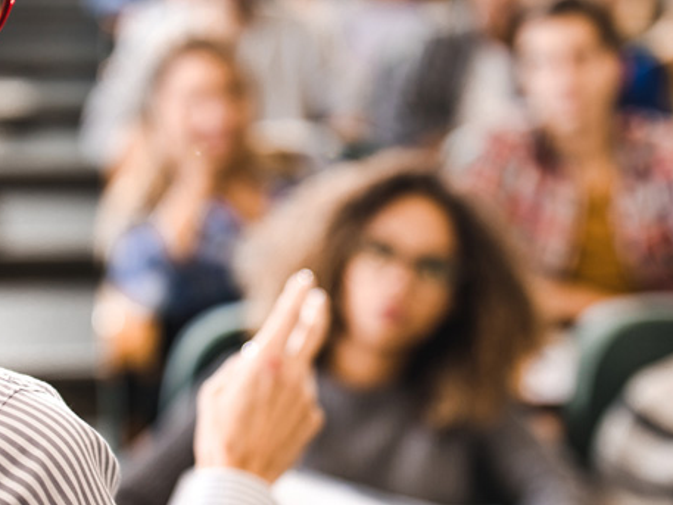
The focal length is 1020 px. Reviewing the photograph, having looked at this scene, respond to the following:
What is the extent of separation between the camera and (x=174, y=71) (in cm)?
214

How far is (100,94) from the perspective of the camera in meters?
3.03

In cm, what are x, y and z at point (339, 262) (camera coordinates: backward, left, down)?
(-144, 0, 1)

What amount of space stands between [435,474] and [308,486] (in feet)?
1.11

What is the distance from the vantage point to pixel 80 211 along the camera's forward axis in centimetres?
312

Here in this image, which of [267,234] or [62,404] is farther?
[267,234]

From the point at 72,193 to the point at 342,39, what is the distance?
1023 millimetres

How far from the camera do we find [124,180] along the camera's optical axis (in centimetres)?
225

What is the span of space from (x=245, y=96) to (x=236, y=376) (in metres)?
1.51

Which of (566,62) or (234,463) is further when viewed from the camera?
(566,62)

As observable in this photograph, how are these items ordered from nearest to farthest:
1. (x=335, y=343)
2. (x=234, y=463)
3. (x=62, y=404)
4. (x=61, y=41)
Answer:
(x=62, y=404)
(x=234, y=463)
(x=335, y=343)
(x=61, y=41)

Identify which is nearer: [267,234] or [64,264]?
[267,234]

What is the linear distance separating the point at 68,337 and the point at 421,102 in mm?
1271

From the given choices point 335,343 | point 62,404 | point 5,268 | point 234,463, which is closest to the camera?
point 62,404

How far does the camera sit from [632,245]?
7.78ft

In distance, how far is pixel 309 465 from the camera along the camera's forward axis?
139cm

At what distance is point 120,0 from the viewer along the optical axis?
11.7 ft

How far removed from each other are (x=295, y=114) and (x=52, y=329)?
0.97 m

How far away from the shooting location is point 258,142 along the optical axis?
2.28 m

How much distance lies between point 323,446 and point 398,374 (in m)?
0.16

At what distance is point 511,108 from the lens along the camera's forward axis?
2.76 meters

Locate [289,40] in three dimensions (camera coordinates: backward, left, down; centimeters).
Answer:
(-304, 14, -63)

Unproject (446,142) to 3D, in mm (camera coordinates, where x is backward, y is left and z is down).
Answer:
(-2849, -305, -305)
